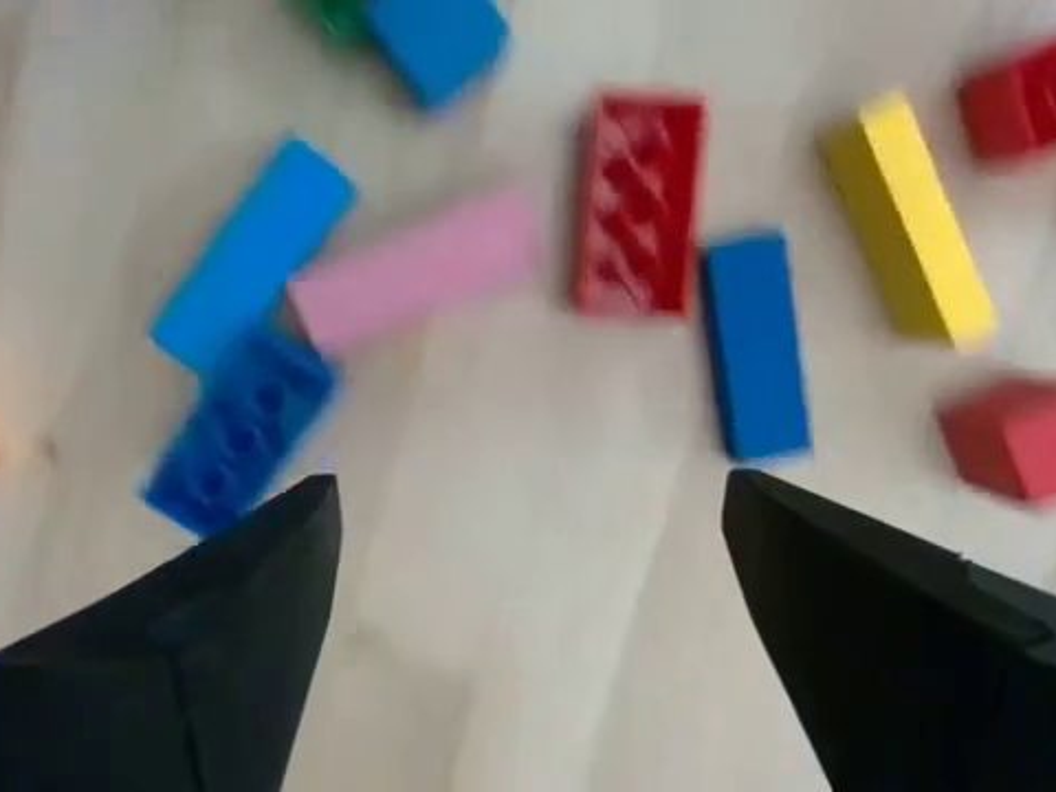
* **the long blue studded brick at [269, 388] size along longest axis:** 66 mm.
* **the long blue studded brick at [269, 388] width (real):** 31 mm.
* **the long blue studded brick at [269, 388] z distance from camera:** 215 mm.
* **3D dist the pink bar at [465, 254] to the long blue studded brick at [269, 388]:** 71 mm.
